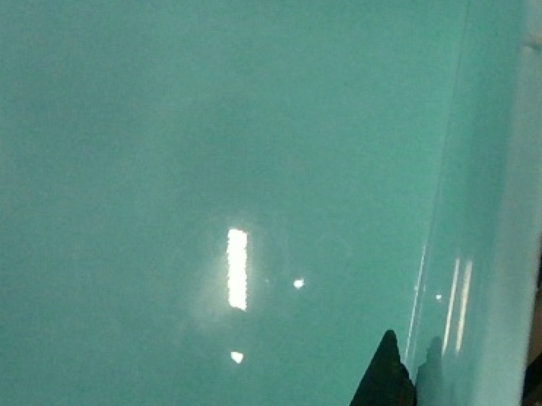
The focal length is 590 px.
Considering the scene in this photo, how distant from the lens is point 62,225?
18.8 centimetres

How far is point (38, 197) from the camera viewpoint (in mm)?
191

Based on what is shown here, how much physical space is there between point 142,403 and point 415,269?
0.087m

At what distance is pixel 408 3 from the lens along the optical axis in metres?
0.167

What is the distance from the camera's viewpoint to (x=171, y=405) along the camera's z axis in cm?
17.1

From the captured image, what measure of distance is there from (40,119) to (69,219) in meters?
0.033

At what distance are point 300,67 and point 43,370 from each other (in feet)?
0.382

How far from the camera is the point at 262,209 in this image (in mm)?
168

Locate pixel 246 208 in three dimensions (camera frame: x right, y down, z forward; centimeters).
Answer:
(-0.7, 0.2, 17.0)

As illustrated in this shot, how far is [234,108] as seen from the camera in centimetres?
17.4

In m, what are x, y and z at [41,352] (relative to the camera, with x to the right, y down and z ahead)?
(-0.067, 0.045, 0.185)

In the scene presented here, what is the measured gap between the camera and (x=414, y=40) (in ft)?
0.538

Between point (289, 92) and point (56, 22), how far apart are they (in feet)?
0.267

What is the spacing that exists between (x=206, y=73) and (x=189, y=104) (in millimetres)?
10

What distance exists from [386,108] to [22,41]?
0.119m

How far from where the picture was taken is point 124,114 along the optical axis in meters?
0.185

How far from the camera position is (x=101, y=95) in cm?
18.8

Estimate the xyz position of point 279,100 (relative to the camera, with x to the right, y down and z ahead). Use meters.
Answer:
(0.003, -0.029, 0.170)
